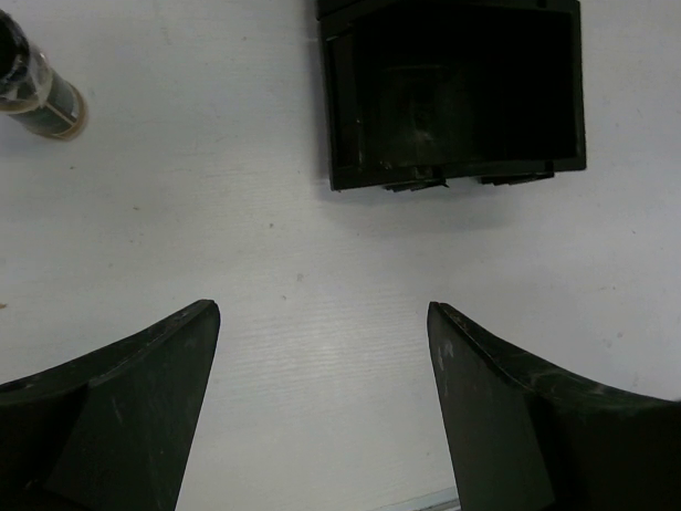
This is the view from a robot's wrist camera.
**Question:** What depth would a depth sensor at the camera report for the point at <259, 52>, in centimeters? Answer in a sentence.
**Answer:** It's roughly 32.2 centimeters from the lens.

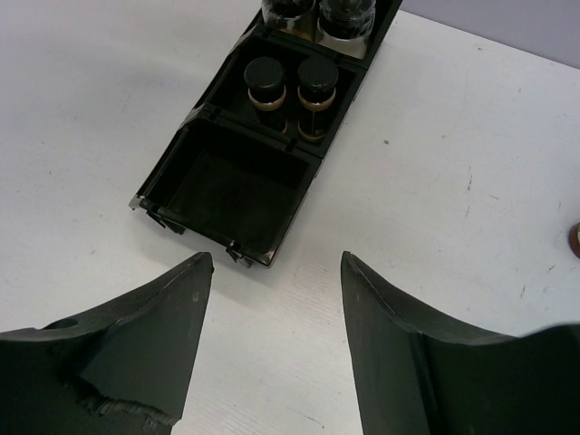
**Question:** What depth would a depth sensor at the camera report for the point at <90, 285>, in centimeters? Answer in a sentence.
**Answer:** It's roughly 39.5 centimeters from the lens.

